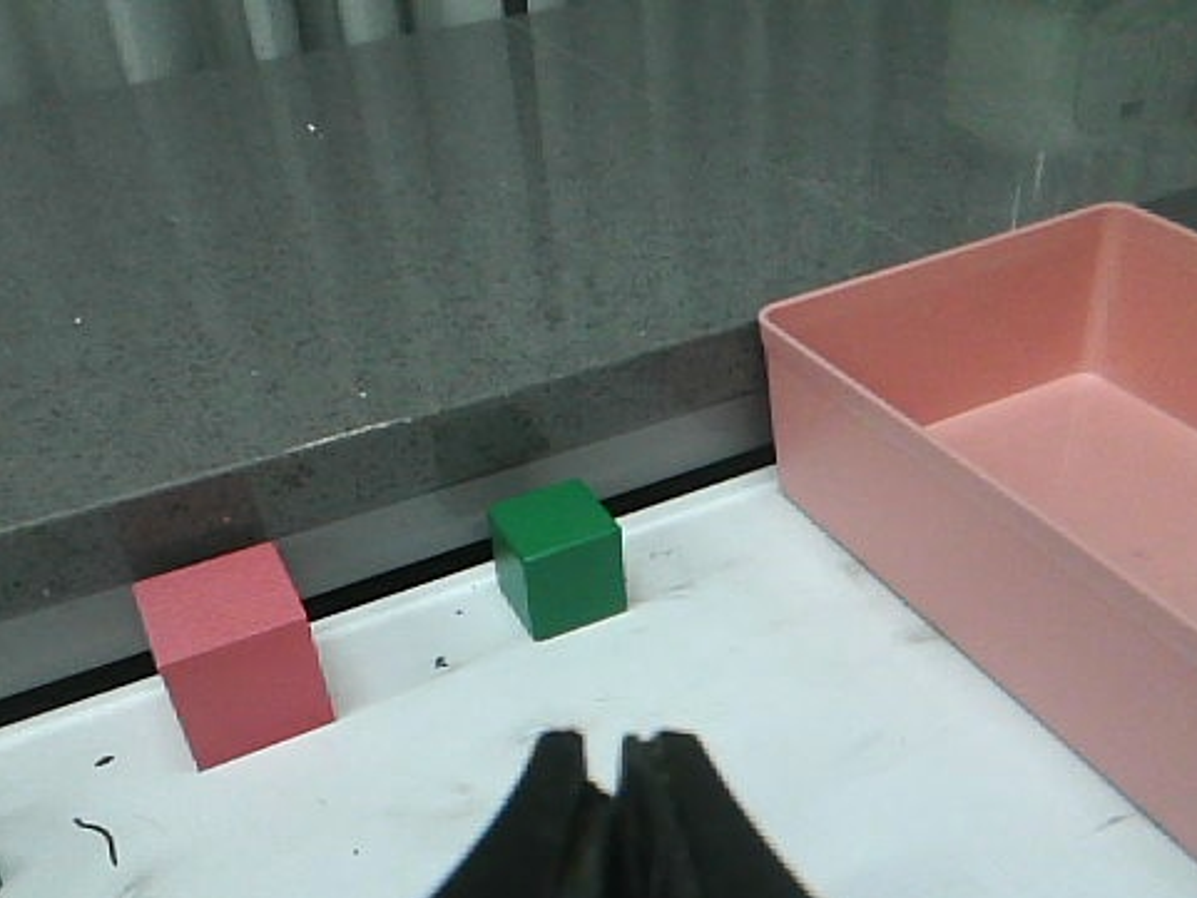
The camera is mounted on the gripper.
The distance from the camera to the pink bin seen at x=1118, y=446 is 0.663 m.
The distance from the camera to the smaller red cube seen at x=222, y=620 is 0.495 m.
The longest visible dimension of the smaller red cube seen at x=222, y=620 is 0.082 m.
